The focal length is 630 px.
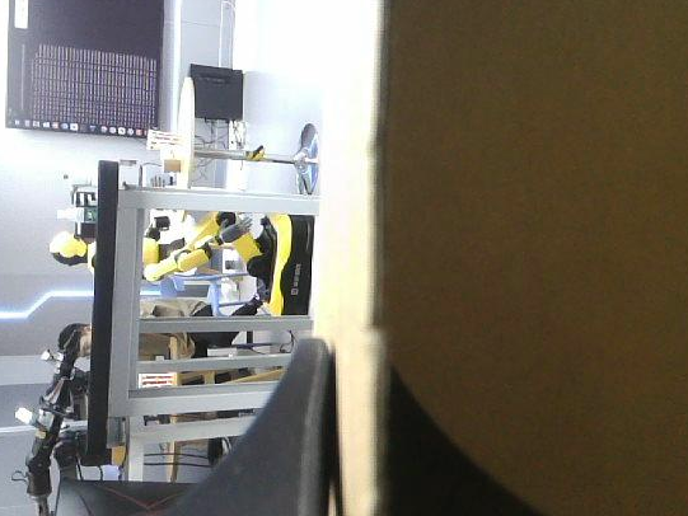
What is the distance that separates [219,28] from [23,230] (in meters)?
1.826

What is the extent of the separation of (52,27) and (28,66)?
0.288 metres

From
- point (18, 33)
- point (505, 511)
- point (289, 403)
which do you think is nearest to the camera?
point (505, 511)

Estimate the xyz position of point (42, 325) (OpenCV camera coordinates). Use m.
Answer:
(-1.962, 0.440, 4.131)

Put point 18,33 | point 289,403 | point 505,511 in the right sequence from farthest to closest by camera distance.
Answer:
point 18,33
point 289,403
point 505,511

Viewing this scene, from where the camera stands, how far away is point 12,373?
13.409 feet

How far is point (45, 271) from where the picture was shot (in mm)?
4072

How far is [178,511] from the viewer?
6.8 centimetres

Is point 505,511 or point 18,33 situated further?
point 18,33

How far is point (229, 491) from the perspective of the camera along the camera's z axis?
0.236 feet

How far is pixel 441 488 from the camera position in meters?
0.072

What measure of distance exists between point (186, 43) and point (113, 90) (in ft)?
1.857

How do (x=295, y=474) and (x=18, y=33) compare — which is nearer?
(x=295, y=474)

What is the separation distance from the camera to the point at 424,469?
76mm

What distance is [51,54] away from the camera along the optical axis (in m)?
3.861

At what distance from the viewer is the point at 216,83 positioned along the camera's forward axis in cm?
376.1

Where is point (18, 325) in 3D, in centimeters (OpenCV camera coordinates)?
(-209.7, 43.6, 409.0)

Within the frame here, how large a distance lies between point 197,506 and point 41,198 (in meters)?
4.375

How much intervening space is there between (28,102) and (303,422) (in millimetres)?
4379

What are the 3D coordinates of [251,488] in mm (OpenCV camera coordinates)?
(-10, 26, 72)

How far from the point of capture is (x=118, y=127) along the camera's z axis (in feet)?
13.300

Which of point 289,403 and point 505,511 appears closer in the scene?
point 505,511

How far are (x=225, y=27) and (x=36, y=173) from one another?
155.0 cm
